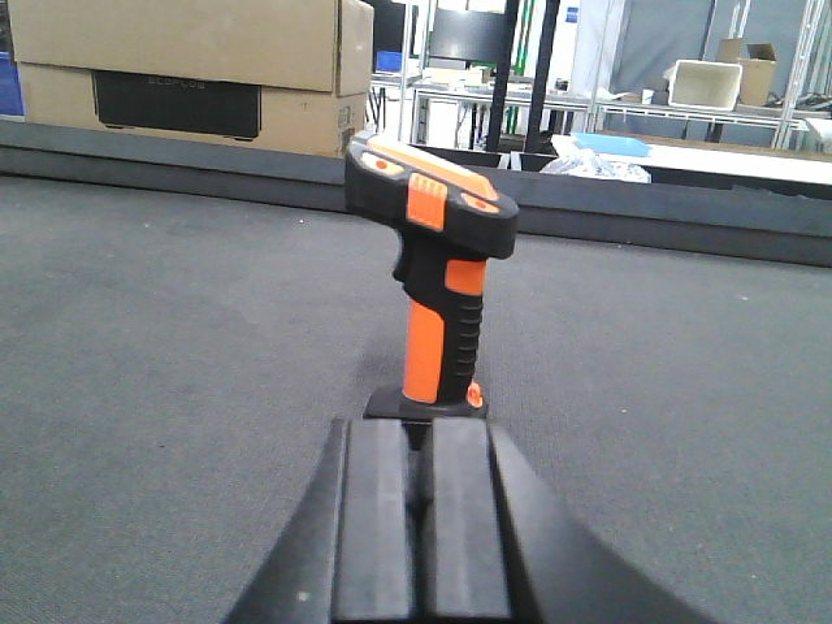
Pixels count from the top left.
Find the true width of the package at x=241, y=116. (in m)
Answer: Approx. 0.087m
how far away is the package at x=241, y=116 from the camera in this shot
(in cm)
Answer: Approx. 95.2cm
